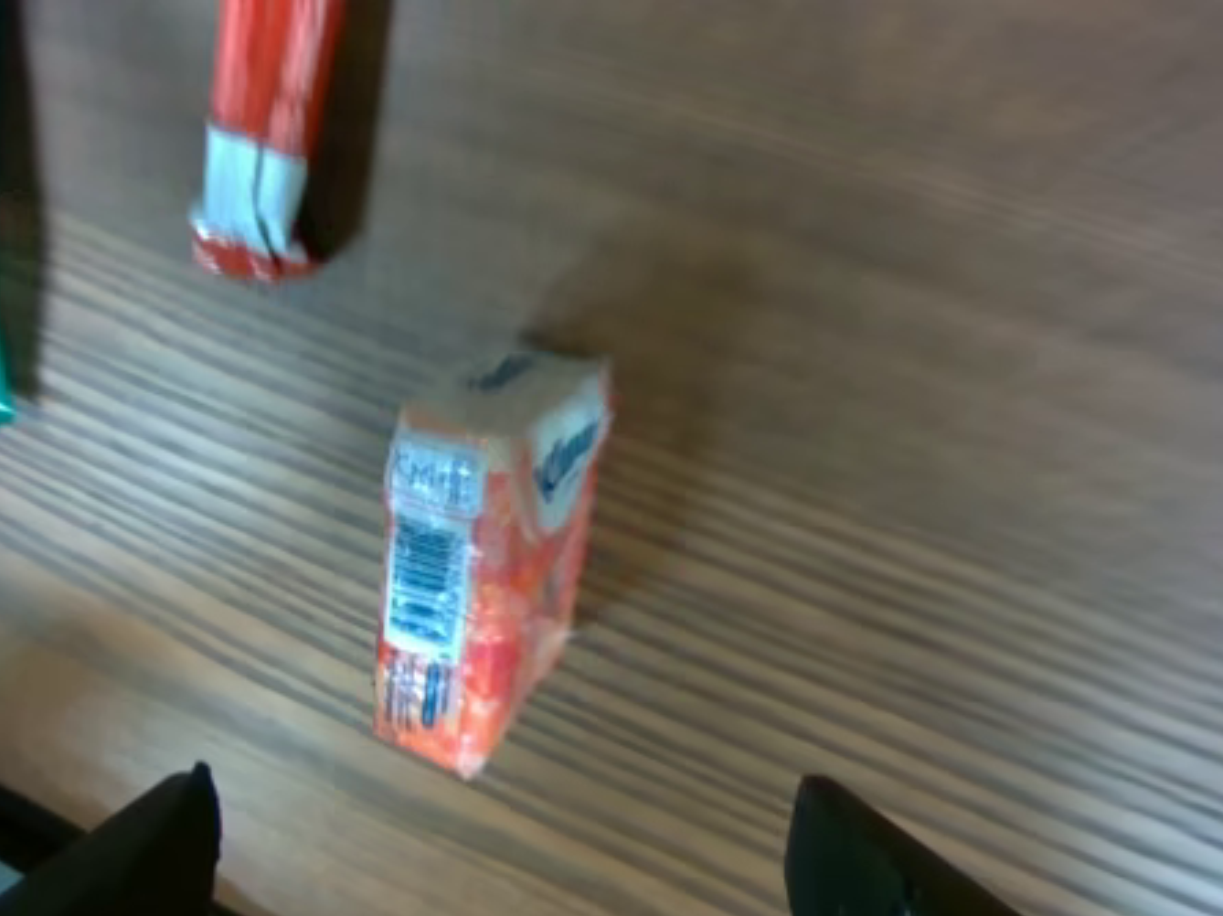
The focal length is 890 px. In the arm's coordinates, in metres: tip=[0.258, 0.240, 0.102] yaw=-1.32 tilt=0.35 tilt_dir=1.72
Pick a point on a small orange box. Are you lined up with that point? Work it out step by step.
Small orange box: pixel (489, 484)
Going straight down, the gripper lands at: (679, 468)
Gap right in the image ≈ -0.023 m
Gap up in the image ≈ 0.013 m
Image right, in the arm's axes = (cos(yaw), sin(yaw)) = (cos(-1.32), sin(-1.32)) = (0.248, -0.969)
Image up, in the arm's axes = (-sin(yaw), cos(yaw)) = (0.969, 0.248)
Move = gap right × image right + gap up × image up = -0.023 × (0.248, -0.969) + 0.013 × (0.969, 0.248) = (0.007, 0.026) m
New position = tip + move = (0.258, 0.240) + (0.007, 0.026) = (0.265, 0.266) m
Length of the move = √(0.007² + 0.026²) = 0.027 m
Lined up (within 0.02 m)? 0.027 ≥ 0.02, so no
